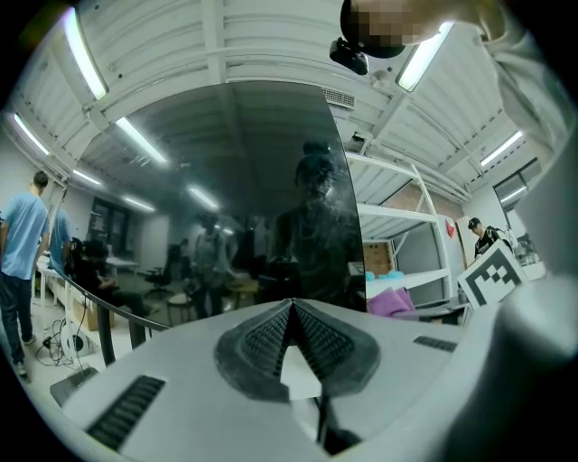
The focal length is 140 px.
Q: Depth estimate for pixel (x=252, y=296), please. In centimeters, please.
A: 16.1 cm.
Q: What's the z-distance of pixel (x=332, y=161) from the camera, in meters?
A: It's roughly 0.244 m from the lens.
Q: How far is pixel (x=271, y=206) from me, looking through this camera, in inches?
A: The camera is 8.2 in from pixel (x=271, y=206).
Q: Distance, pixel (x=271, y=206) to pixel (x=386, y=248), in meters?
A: Looks like 1.624 m.
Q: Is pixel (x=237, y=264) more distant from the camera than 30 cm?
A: No
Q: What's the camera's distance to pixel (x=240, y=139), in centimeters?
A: Around 23.3 cm.
